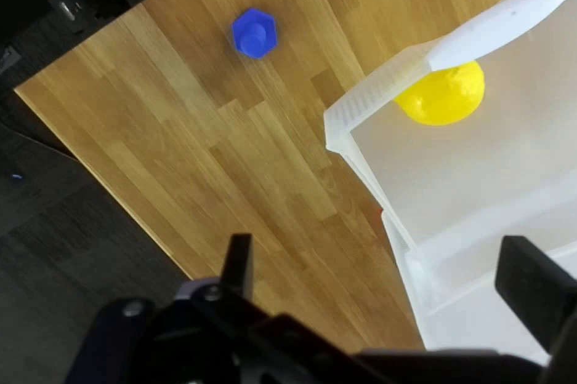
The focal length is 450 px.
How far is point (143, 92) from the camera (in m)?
0.52
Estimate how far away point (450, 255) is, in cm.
42.8
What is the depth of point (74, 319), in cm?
175.6
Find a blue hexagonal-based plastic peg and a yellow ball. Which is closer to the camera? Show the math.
Blue hexagonal-based plastic peg: pixel (254, 28), depth ~ 46.3 cm
Yellow ball: pixel (439, 100), depth ~ 32.3 cm
Compare the depths: 32.3 < 46.3
Closer to the camera: yellow ball
